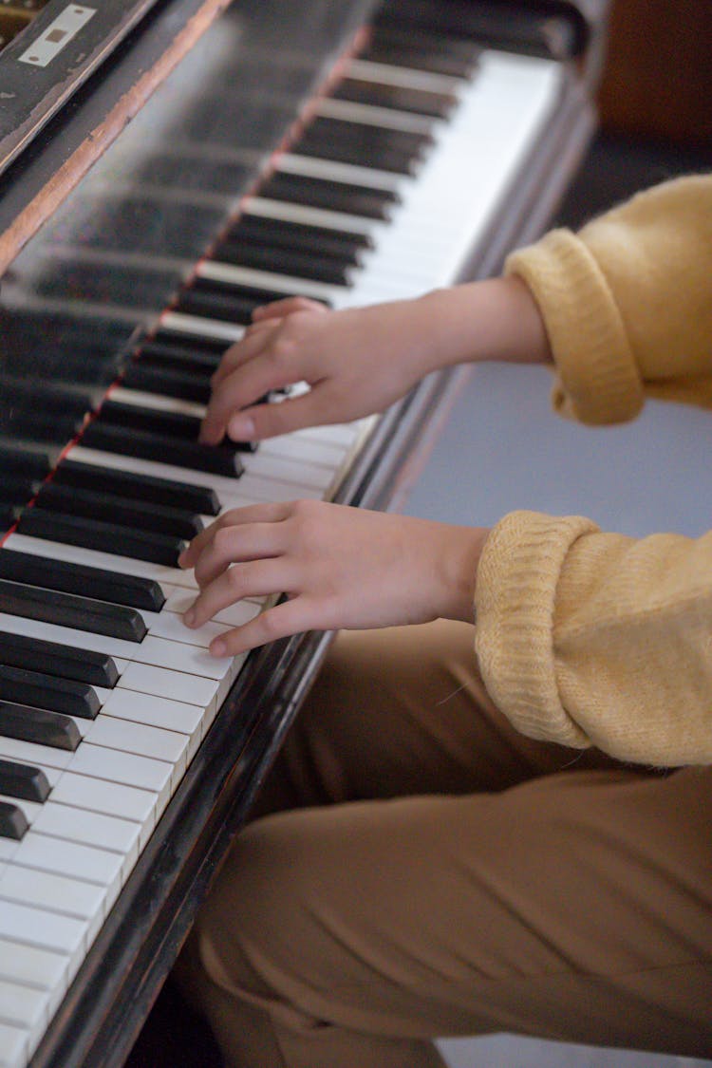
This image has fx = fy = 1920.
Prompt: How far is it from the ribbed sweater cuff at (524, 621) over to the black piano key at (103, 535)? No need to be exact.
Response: Approx. 0.24 meters

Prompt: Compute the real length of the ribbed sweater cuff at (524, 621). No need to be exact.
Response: Approx. 0.11 meters

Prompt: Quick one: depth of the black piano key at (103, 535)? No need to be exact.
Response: Approx. 1.01 meters

